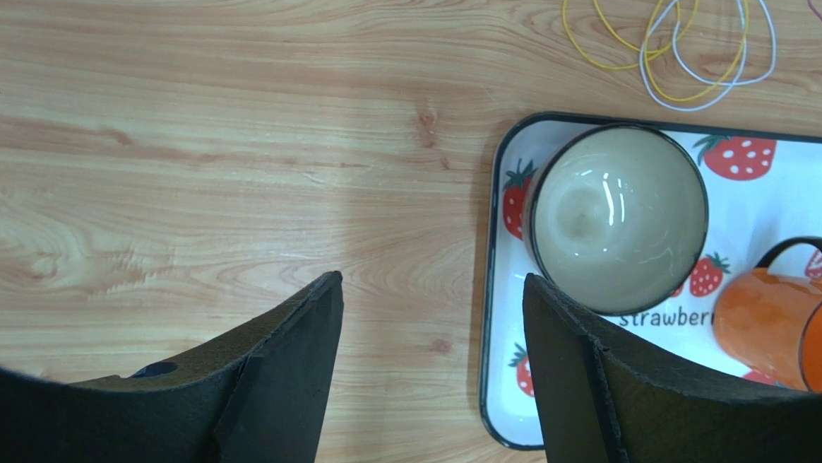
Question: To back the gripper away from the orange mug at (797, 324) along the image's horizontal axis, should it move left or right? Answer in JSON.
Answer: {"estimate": "left"}

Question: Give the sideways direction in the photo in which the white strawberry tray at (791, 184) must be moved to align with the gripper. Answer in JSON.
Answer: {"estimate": "left"}

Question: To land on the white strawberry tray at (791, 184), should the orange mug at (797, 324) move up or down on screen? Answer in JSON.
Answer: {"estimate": "up"}

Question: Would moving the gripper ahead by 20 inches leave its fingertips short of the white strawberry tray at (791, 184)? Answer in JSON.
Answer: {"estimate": false}

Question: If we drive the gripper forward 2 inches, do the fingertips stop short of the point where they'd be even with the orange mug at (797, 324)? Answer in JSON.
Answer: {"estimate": true}

